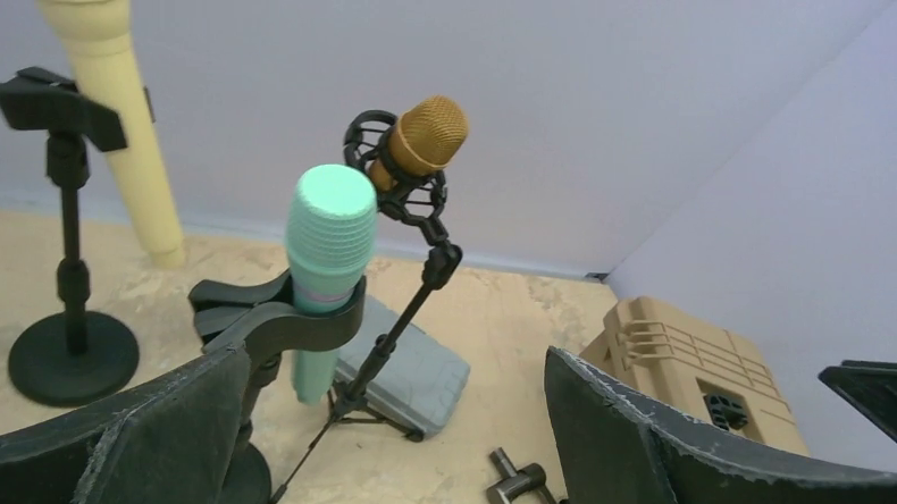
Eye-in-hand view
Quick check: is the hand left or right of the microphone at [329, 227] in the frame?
Right.
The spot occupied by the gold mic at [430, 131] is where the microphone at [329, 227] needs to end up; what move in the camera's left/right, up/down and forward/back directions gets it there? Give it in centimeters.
Right 4.6cm; up 7.7cm; forward 11.6cm.
